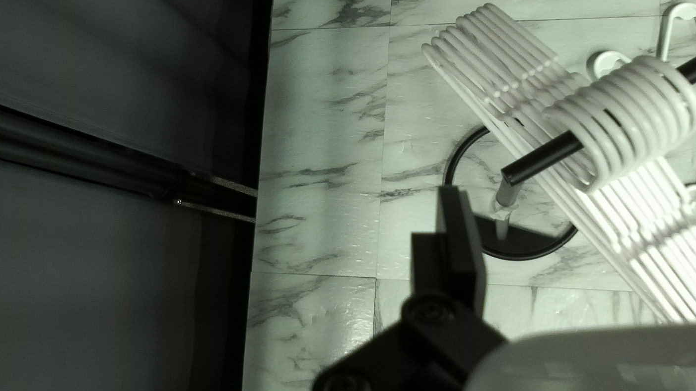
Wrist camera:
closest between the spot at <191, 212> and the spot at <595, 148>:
the spot at <595, 148>
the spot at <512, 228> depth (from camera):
23.2 in
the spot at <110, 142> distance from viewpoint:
23.4 in
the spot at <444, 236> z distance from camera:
4.9 in
